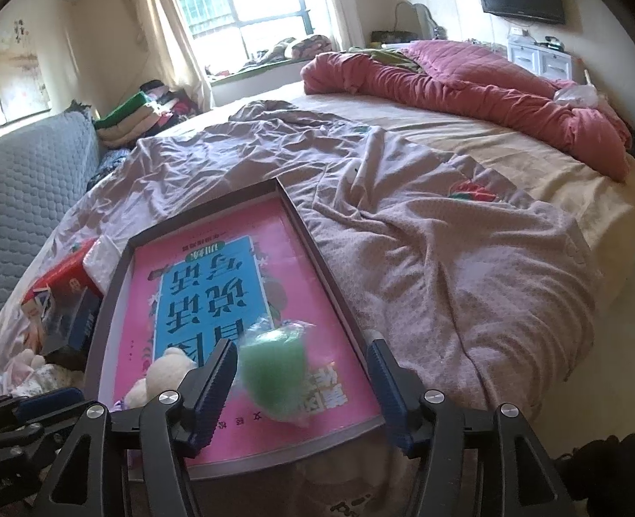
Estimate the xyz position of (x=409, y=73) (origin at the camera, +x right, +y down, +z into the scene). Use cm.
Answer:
(30.0, -59.5, 67.8)

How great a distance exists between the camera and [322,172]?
0.380 metres

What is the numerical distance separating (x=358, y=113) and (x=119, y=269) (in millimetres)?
657

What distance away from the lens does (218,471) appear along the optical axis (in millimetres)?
114

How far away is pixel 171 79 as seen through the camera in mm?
1878

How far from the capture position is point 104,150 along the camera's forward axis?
1277 millimetres

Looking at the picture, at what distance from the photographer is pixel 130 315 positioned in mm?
231

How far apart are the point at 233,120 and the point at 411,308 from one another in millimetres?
839

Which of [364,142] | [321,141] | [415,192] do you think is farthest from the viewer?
[321,141]

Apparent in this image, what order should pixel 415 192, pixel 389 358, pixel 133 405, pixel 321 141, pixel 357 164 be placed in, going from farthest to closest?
pixel 321 141
pixel 357 164
pixel 415 192
pixel 133 405
pixel 389 358

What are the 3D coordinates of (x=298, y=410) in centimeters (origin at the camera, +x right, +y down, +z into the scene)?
(-1.0, 8.7, 13.7)

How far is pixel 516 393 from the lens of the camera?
137 millimetres

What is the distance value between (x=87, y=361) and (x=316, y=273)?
0.769 ft

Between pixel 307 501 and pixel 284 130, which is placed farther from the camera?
pixel 284 130

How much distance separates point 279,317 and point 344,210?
0.458 feet

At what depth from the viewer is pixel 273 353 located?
0.141m

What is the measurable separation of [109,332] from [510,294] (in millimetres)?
365

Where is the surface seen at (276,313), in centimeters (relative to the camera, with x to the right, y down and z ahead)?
(-3.2, 4.2, 20.5)

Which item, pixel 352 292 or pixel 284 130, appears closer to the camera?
pixel 352 292

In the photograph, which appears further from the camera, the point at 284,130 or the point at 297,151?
the point at 284,130

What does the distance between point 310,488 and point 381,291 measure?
149 millimetres

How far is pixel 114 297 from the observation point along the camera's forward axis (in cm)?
23.2

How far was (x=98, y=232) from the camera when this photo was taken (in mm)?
467
